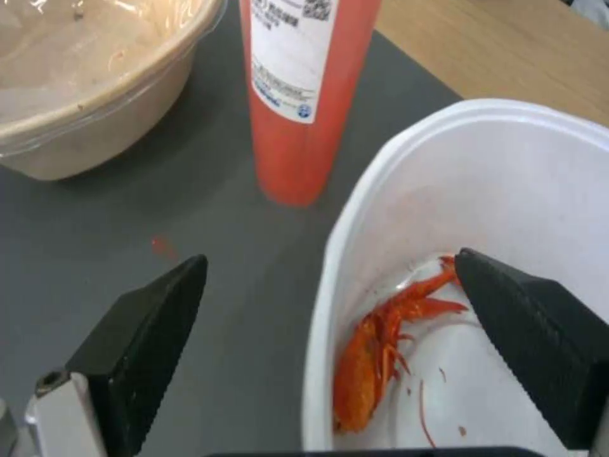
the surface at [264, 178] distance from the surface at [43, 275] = 142 mm
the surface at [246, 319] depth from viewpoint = 191 mm
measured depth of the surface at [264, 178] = 219 mm
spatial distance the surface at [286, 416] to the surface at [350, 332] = 50 mm
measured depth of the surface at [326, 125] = 175 mm
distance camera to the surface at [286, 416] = 172 mm
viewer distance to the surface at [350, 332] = 179 mm
